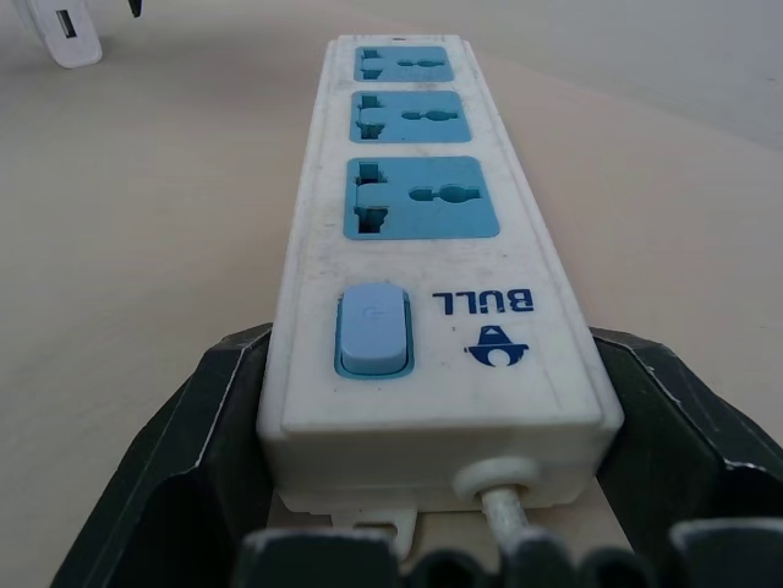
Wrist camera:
Answer true or false: the power strip would be the shorter one if set beside the light blue switch. False.
Would it be a mistake to say the power strip is bigger than the light blue switch? No.
